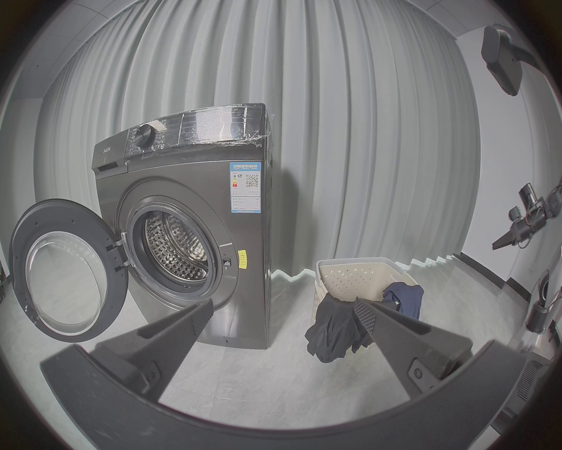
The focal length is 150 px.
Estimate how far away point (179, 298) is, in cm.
43.1
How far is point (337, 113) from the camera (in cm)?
71.6
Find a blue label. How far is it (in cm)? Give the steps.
Pixel: (246, 188)
Edges: (245, 162), (245, 213)
Apparent size = 213 - 162 = 51 px
Real size ≈ 11.0 cm
Distance = focal length * real size / apparent size = 150 * 11.0 / 51 = 32.4 cm
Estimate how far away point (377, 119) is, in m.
0.761
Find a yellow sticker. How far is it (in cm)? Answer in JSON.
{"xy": [242, 257], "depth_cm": 37.2}
